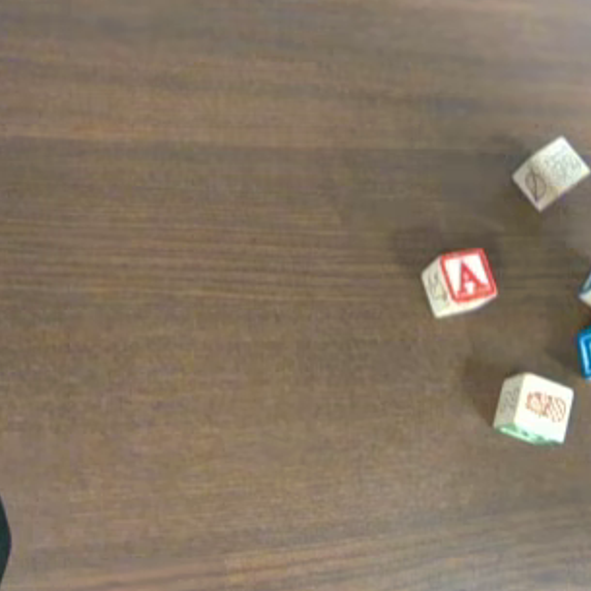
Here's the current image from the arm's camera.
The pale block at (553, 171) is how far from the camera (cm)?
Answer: 40.5 cm from the camera.
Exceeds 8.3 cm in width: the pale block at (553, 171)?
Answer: No.
